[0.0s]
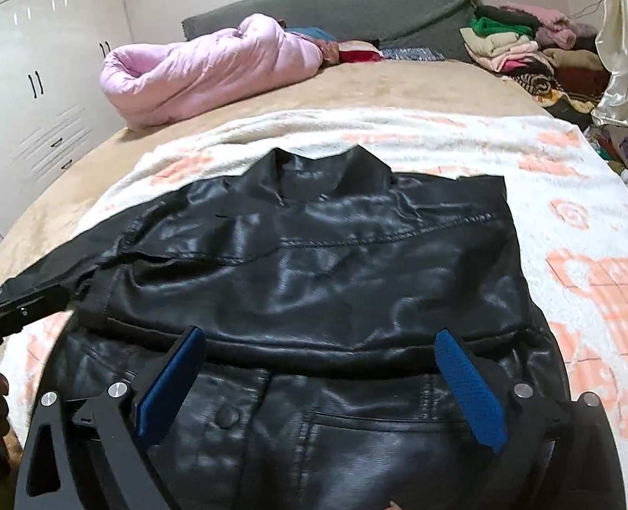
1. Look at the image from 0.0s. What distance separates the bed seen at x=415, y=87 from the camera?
28.9in
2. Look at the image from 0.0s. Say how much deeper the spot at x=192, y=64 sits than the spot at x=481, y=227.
20.6in
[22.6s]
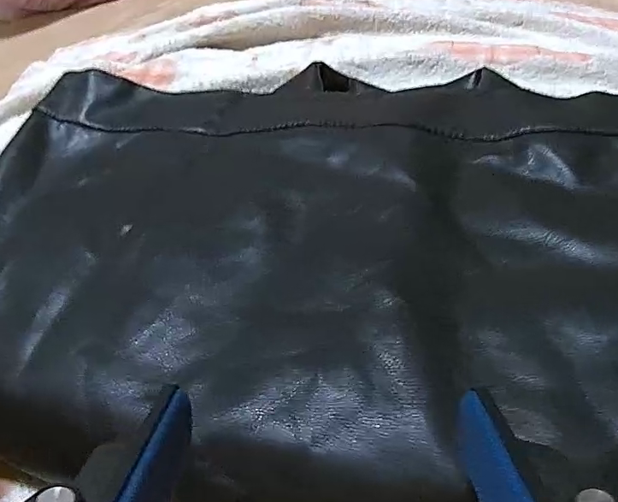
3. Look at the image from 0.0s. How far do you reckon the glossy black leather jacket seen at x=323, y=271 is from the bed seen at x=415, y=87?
31.9in
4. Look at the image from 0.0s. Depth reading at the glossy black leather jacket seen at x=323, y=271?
8.3in
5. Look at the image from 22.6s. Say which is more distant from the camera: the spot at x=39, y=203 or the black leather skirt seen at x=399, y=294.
the spot at x=39, y=203
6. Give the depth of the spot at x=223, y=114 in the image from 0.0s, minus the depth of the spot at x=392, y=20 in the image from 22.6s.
12.3in
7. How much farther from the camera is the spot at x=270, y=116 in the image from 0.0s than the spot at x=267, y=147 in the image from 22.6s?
12.1in
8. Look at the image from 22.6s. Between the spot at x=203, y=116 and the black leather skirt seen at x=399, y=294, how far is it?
6.3in
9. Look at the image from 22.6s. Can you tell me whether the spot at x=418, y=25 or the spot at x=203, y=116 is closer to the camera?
the spot at x=203, y=116
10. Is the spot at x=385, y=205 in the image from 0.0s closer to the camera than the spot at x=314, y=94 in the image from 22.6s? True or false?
true
